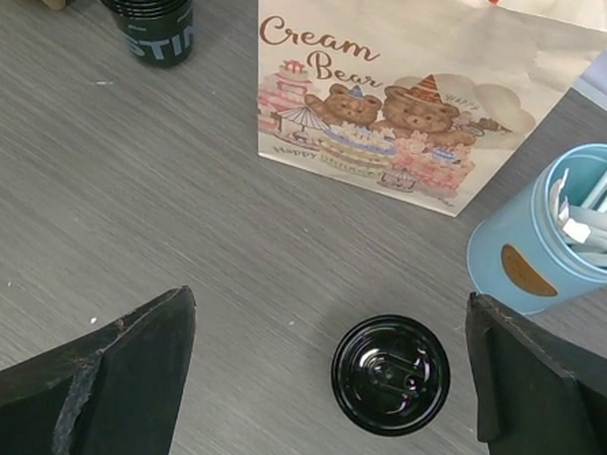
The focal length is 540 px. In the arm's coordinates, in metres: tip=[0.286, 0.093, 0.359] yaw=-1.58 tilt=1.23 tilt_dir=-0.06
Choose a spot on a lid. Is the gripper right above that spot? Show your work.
Lid: pixel (388, 370)
Spot straight below the gripper: (278, 396)
Gap right in the picture ≈ 0.081 m
Gap up in the picture ≈ 0.015 m
Picture right, in the arm's axes = (cos(yaw), sin(yaw)) = (cos(-1.58), sin(-1.58)) = (-0.009, -1.000)
Picture up, in the arm's axes = (-sin(yaw), cos(yaw)) = (1.000, -0.009)
Move = gap right × picture right + gap up × picture up = 0.081 × (-0.009, -1.000) + 0.015 × (1.000, -0.009) = (0.014, -0.081) m
Target = tip + move = (0.286, 0.093) + (0.014, -0.081) = (0.300, 0.012) m
Length of the move = √(0.014² + (-0.081)²) = 0.082 m
Lined up (within 0.02 m)? 0.082 ≥ 0.02, so no
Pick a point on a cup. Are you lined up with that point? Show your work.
Cup: pixel (522, 263)
Spot straight below the gripper: (278, 396)
Gap right in the picture ≈ 0.189 m
Gap up in the picture ≈ 0.100 m
Picture right, in the arm's axes = (cos(yaw), sin(yaw)) = (cos(-1.58), sin(-1.58)) = (-0.009, -1.000)
Picture up, in the arm's axes = (-sin(yaw), cos(yaw)) = (1.000, -0.009)
Move = gap right × picture right + gap up × picture up = 0.189 × (-0.009, -1.000) + 0.100 × (1.000, -0.009) = (0.098, -0.190) m
Target = tip + move = (0.286, 0.093) + (0.098, -0.190) = (0.384, -0.097) m
Length of the move = √(0.098² + (-0.190)²) = 0.214 m
Lined up (within 0.02 m)? 0.214 ≥ 0.02, so no
